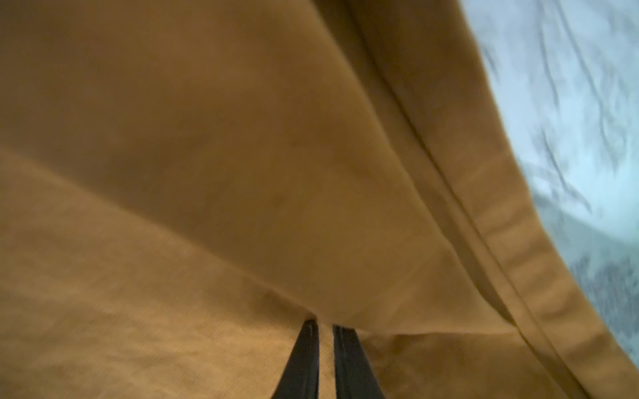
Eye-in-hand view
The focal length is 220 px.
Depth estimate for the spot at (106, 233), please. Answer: About 0.073 metres
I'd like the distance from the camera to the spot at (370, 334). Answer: About 0.093 metres
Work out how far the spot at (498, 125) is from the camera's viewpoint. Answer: About 0.071 metres
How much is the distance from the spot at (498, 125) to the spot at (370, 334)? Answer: About 0.086 metres
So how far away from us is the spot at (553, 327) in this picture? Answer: About 0.093 metres
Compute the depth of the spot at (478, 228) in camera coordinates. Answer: About 0.082 metres
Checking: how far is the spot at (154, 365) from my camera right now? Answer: About 0.086 metres
